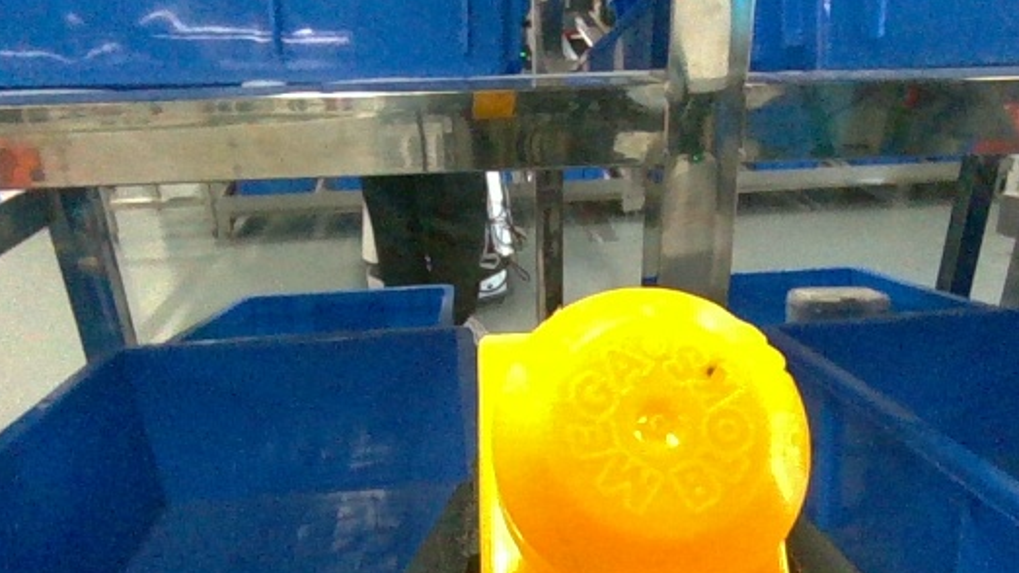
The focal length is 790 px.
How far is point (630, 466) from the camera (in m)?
0.06
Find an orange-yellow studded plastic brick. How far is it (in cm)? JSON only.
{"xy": [645, 427], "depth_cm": 6.4}
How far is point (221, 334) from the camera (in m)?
1.16
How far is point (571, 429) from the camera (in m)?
0.06
